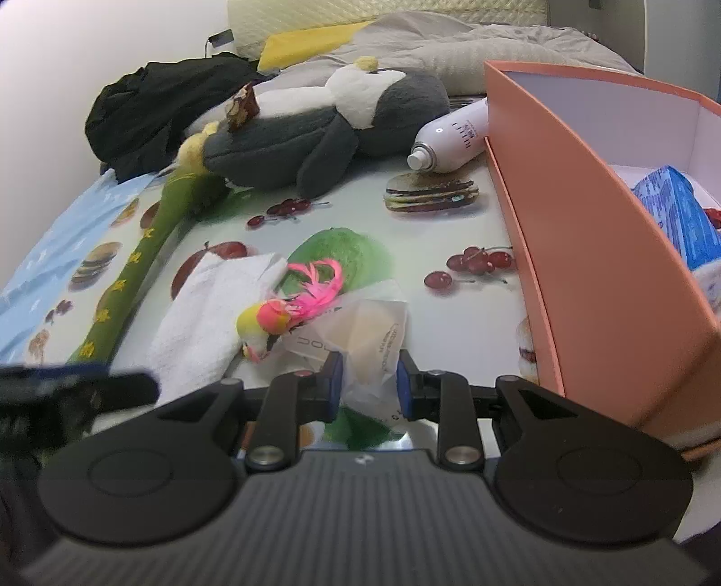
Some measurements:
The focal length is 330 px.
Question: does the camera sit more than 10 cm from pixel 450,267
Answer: yes

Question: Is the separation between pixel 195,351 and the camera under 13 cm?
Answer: no

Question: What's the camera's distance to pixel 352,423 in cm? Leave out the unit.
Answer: 16.5

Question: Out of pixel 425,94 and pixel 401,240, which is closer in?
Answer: pixel 401,240

